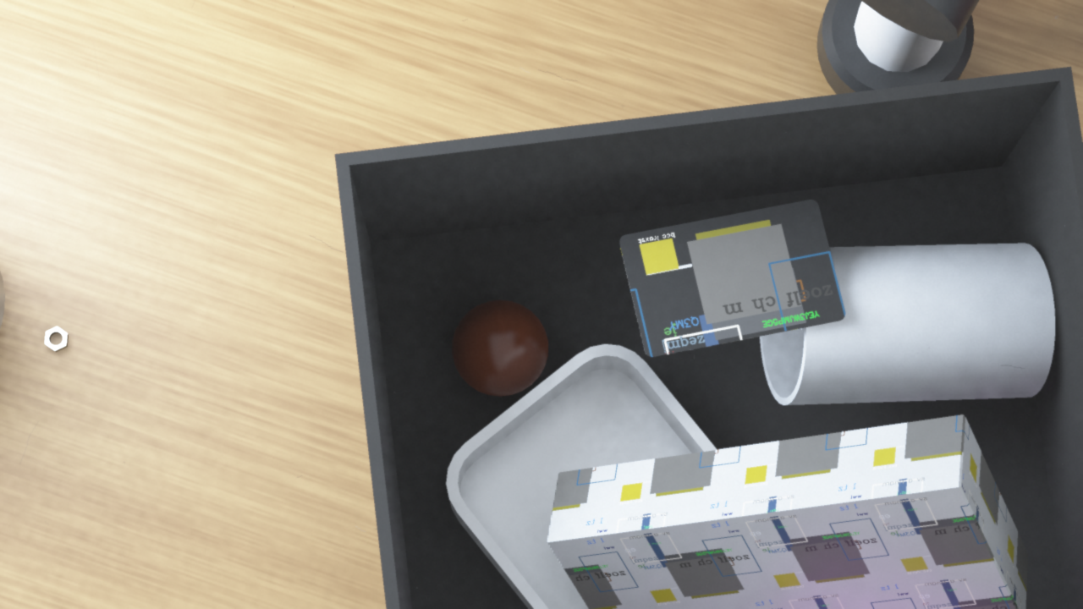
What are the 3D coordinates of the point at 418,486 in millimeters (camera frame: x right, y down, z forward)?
(-55, 82, 1447)

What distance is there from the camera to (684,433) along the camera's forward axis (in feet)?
4.662

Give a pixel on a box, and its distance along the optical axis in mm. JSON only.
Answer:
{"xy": [796, 526], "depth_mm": 1293}

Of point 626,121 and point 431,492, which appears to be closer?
point 626,121

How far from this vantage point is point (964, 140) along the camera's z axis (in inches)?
55.27

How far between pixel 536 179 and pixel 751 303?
0.108 metres

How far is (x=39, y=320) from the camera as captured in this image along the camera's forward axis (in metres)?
1.463

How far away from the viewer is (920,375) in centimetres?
136.6

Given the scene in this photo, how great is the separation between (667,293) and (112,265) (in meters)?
0.276

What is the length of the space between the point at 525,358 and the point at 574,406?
0.145ft

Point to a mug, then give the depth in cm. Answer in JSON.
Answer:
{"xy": [923, 328], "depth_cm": 135.8}

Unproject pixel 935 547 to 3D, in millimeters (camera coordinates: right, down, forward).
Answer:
(157, 97, 1292)

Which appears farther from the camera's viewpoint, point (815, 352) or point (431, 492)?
point (431, 492)

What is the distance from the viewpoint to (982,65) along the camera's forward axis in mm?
1483

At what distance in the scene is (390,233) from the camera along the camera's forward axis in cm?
145.1

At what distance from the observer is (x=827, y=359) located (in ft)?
4.435

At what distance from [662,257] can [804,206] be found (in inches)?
2.53

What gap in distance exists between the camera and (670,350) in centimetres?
133.8
